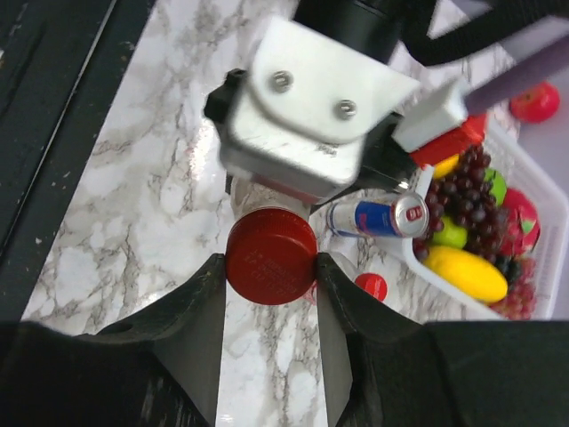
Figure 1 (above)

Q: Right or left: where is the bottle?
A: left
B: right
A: B: right
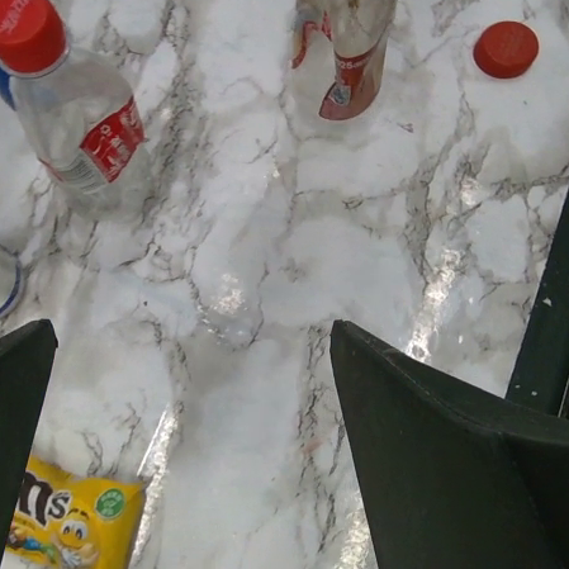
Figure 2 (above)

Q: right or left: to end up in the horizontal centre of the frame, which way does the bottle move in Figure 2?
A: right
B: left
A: A: right
